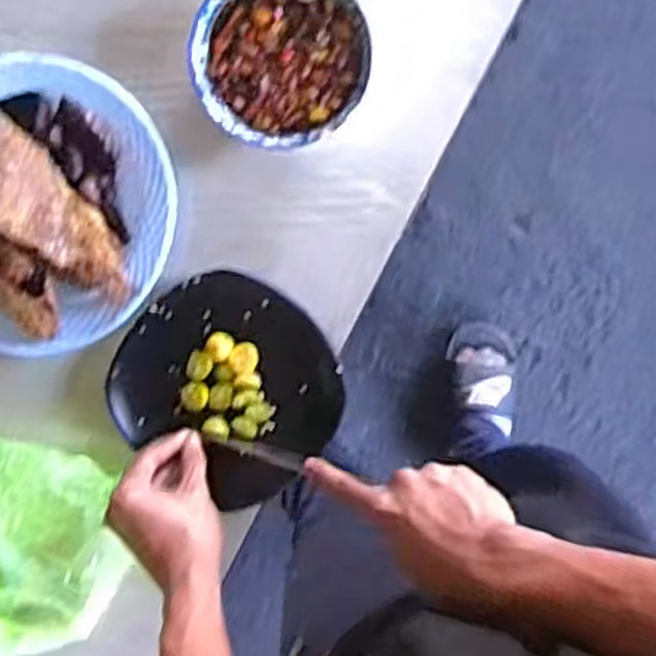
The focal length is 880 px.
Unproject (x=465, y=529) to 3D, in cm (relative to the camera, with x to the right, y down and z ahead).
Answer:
(9.4, 13.7, 60.6)

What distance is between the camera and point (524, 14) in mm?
1376

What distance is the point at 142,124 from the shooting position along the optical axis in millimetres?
739

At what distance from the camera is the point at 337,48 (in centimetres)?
71.0

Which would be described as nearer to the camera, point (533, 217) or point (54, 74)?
point (54, 74)

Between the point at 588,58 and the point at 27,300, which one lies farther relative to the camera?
the point at 588,58

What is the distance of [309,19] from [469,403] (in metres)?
0.824

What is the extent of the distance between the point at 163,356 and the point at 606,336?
2.898ft

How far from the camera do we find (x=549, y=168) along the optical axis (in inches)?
55.59

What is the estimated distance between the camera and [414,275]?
57.08 inches

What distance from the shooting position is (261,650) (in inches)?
30.84

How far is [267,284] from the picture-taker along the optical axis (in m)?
0.780

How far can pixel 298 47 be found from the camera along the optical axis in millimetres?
718

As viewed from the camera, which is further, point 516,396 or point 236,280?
point 516,396

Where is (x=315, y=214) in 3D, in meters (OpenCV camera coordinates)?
(-0.011, -0.099, 0.764)

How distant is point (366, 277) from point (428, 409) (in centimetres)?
70.6

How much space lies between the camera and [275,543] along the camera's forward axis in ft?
2.616

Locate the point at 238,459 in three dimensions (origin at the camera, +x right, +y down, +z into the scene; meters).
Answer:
(-0.081, 0.118, 0.795)

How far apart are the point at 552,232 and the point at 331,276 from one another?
29.26 inches

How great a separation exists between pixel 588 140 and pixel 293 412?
0.854 metres

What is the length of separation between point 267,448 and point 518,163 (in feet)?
2.646
